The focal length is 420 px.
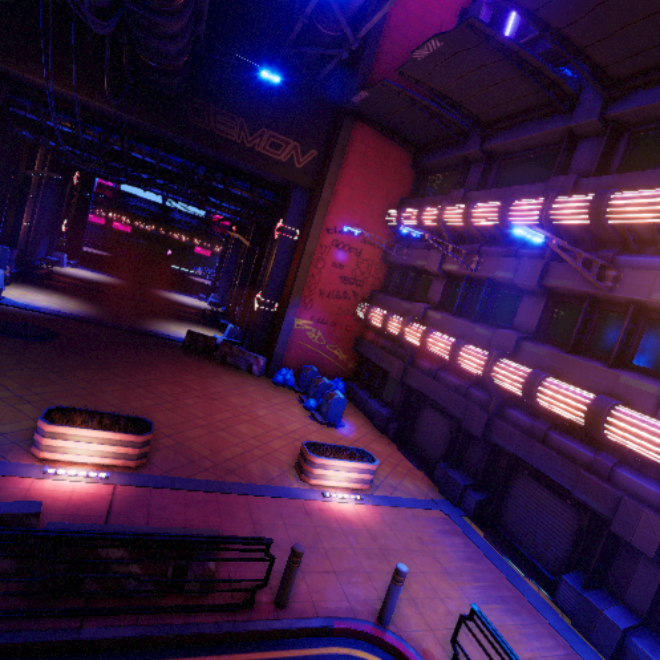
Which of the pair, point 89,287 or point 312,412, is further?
point 89,287

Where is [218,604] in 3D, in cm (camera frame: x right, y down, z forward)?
(-173, 429, 669)

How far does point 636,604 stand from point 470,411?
19.1 ft

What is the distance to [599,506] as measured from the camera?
29.5ft

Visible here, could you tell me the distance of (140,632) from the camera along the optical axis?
597 centimetres

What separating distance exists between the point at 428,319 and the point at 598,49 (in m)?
9.34

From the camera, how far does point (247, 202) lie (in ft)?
81.6

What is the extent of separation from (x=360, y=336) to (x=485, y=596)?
1388cm

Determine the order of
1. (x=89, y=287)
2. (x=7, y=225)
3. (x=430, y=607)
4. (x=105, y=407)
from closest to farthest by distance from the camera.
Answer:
1. (x=430, y=607)
2. (x=105, y=407)
3. (x=7, y=225)
4. (x=89, y=287)

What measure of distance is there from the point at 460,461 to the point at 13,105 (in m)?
24.3

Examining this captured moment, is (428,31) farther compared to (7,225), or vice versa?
(7,225)

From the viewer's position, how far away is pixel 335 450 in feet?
39.5

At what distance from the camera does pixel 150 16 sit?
11026 mm

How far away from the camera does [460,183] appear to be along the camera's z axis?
56.2 feet

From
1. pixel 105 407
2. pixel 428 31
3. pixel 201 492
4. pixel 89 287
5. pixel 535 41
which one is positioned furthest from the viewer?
pixel 89 287

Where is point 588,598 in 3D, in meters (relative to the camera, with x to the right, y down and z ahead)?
(5.38, 5.56, 8.66)

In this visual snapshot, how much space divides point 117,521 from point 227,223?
5043 cm

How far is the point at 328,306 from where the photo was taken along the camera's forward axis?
67.9 feet

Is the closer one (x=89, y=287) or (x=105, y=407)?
(x=105, y=407)

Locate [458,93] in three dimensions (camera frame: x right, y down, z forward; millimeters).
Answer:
(4395, -8034, 14304)

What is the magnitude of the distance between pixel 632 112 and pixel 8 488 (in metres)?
16.2

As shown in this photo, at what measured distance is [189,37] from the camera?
14.0m

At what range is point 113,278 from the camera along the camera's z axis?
1386 inches
